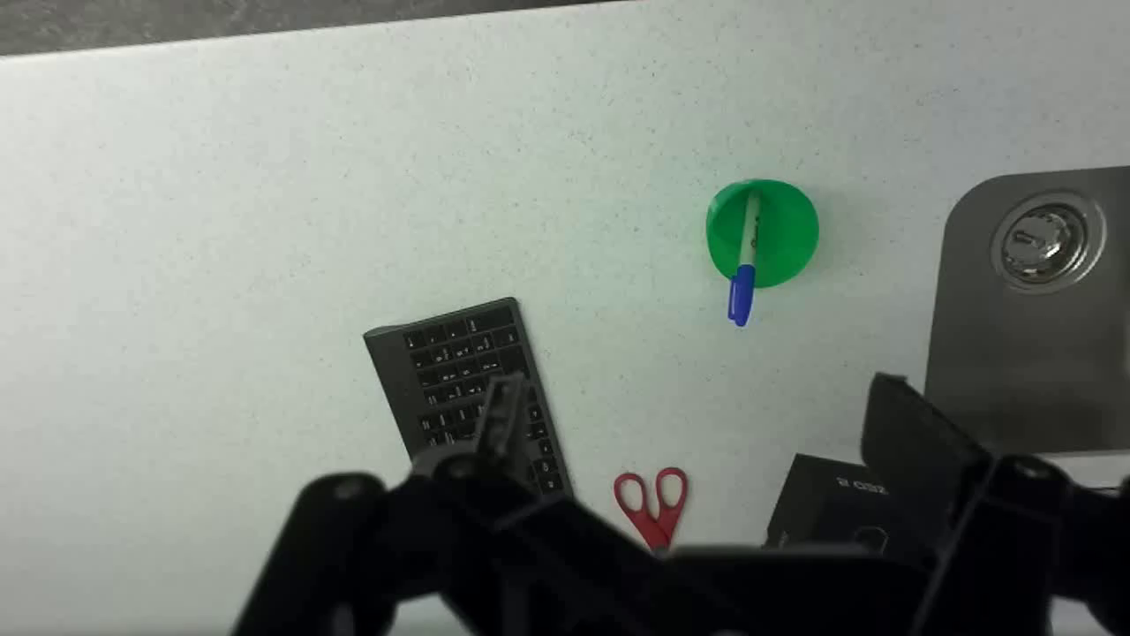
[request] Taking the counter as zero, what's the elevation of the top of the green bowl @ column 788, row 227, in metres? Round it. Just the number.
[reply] 0.08
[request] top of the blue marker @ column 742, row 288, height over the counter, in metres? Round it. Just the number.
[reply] 0.11
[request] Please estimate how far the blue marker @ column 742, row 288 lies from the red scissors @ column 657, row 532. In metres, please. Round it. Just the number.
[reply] 0.31
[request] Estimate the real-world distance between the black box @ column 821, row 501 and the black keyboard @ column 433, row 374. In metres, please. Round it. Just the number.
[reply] 0.38
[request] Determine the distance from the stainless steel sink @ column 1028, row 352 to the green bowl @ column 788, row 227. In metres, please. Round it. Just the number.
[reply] 0.28
